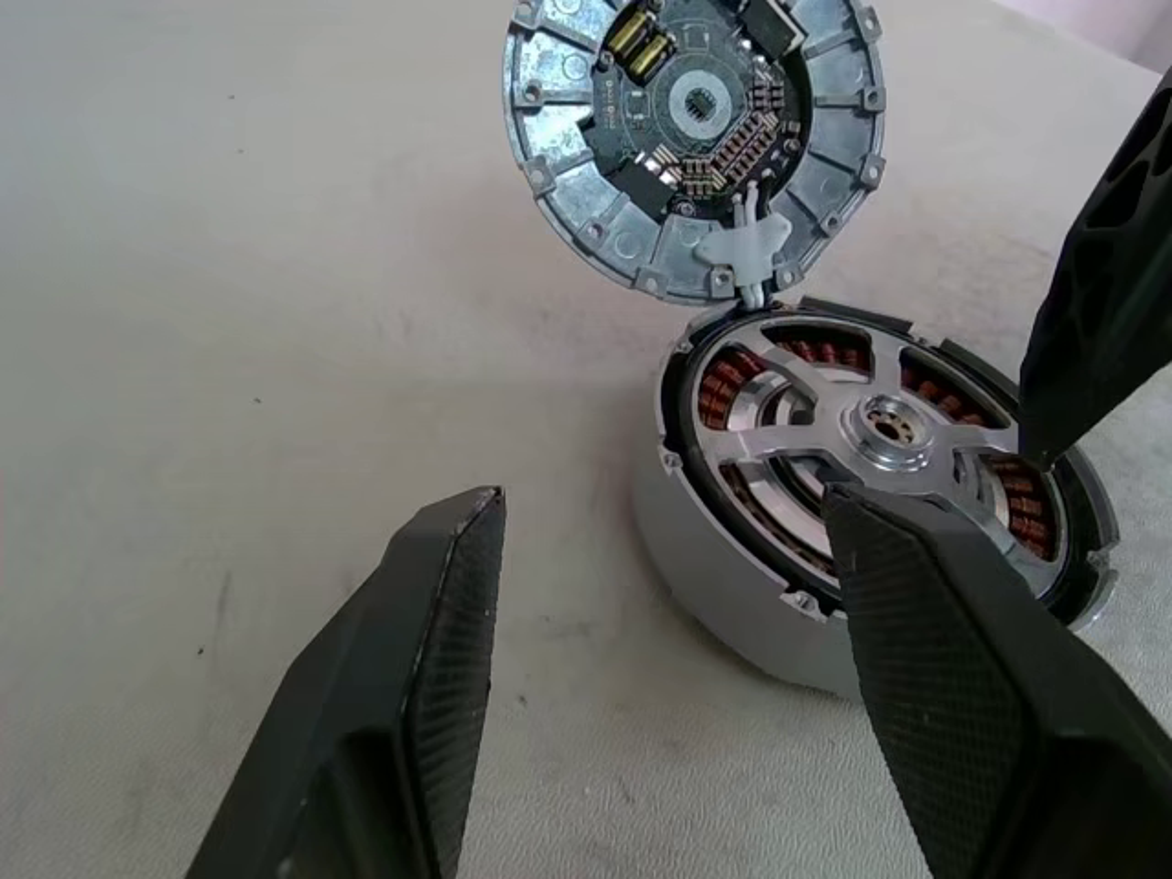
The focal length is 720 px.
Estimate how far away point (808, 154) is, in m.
0.17
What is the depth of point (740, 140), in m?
0.16
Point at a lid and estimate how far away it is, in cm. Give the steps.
Position in the image: (698, 138)
Edge pixels: (515, 153), (879, 153)
Size in the image = 879 − 515 = 364 px
True size ≈ 8.5 cm
Depth = focal length × true size / size in the image = 720 × 8.5 / 364 = 16.8 cm
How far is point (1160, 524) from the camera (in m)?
0.20
